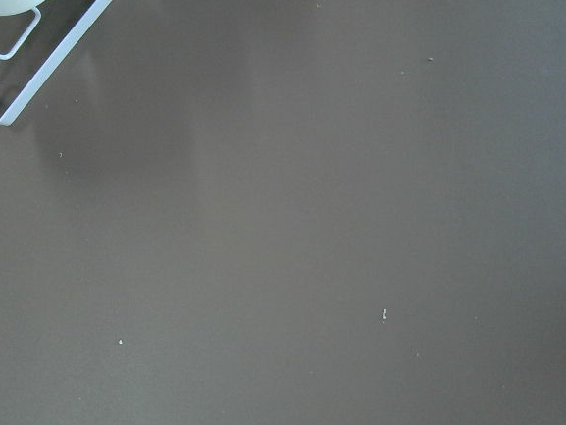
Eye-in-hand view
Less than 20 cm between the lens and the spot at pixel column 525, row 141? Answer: No
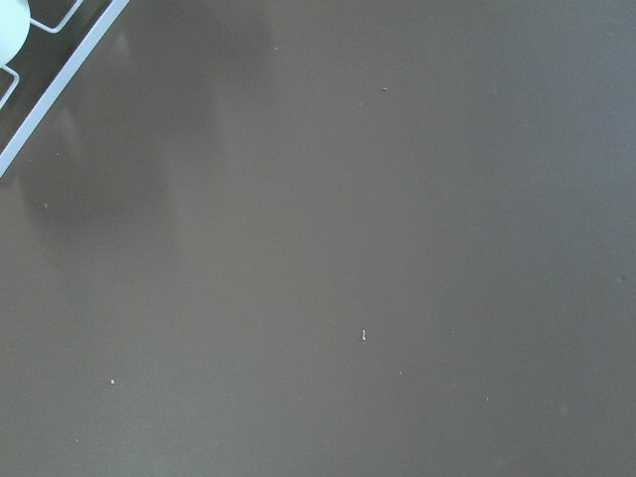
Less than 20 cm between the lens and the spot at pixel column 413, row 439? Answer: No
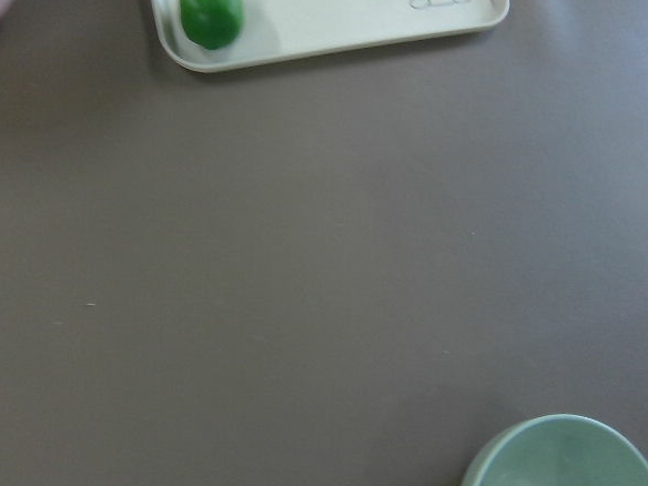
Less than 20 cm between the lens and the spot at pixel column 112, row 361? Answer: No
